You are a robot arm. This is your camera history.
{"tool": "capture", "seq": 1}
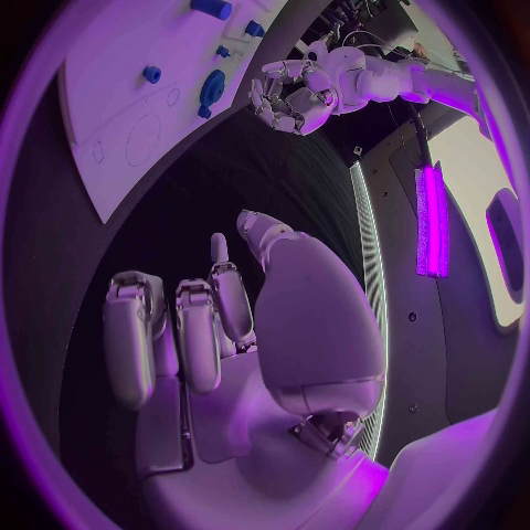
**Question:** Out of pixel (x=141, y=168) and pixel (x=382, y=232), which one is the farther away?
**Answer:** pixel (x=382, y=232)

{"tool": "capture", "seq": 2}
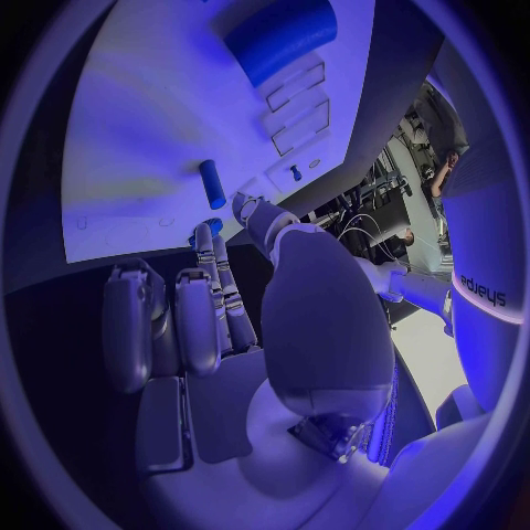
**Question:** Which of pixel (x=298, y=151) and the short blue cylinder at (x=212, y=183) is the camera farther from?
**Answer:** pixel (x=298, y=151)

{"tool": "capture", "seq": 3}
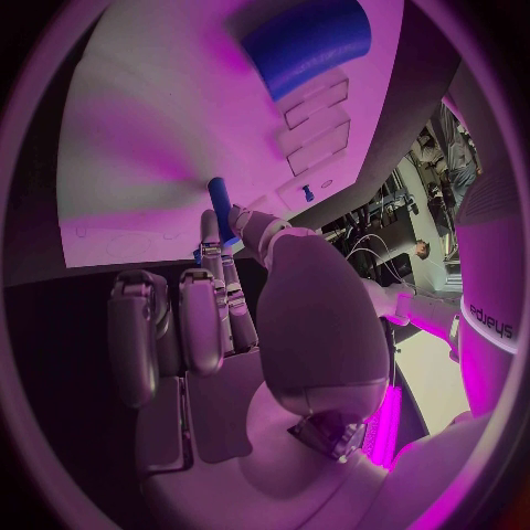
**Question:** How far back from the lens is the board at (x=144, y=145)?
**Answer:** 0.07 m

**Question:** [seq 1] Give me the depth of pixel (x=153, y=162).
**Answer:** 0.18 m

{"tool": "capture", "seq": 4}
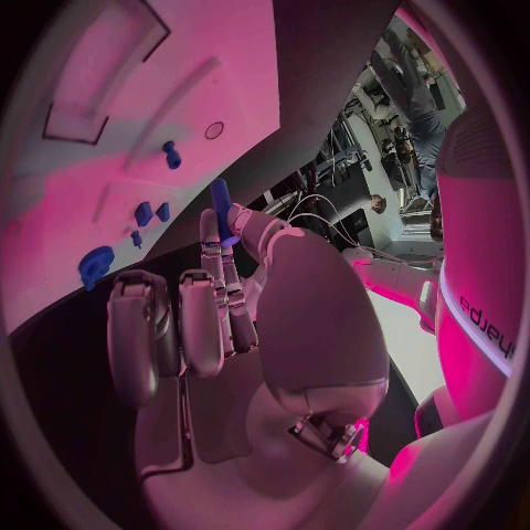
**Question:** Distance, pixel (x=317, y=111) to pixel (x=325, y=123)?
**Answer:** 0.08 m

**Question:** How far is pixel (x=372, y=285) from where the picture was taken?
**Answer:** 0.38 m

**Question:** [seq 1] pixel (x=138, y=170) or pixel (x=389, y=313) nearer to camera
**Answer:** pixel (x=138, y=170)

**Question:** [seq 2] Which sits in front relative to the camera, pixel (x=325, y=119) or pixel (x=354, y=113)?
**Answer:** pixel (x=325, y=119)

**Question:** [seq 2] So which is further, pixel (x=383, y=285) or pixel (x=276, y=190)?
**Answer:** pixel (x=383, y=285)

